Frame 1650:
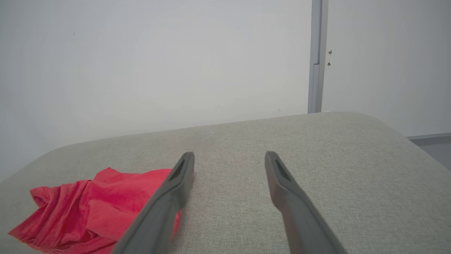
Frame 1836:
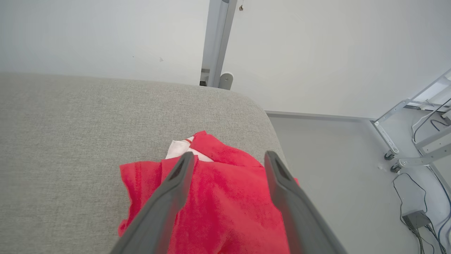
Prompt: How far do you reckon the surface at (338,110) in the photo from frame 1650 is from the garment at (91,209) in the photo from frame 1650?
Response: 84.3 cm.

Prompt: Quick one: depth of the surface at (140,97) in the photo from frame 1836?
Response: 32.9 cm.

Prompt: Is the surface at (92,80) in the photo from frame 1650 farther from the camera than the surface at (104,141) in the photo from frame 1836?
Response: Yes.

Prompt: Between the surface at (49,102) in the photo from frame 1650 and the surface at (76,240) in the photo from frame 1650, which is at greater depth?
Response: The surface at (49,102) in the photo from frame 1650.

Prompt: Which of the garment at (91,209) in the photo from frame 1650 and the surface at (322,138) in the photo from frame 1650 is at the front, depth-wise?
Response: The garment at (91,209) in the photo from frame 1650.

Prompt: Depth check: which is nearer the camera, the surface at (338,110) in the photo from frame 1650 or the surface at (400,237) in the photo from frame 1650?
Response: The surface at (400,237) in the photo from frame 1650.

